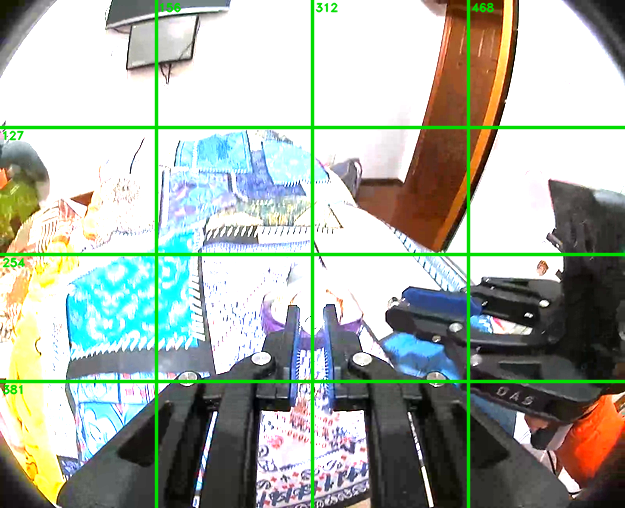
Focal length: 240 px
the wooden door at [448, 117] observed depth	148 centimetres
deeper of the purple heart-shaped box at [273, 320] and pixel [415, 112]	pixel [415, 112]
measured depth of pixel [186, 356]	19 centimetres
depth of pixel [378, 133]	179 centimetres
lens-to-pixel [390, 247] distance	40 centimetres
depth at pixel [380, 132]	179 centimetres
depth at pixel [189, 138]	121 centimetres
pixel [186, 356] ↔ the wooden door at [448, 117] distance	213 centimetres
